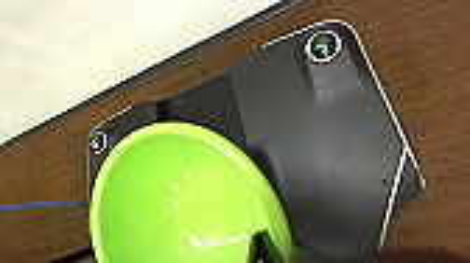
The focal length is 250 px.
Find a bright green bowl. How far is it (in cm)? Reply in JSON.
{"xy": [186, 200], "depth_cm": 17.6}
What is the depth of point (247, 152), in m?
0.466
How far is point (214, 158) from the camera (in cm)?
16.2
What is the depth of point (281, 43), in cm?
46.9
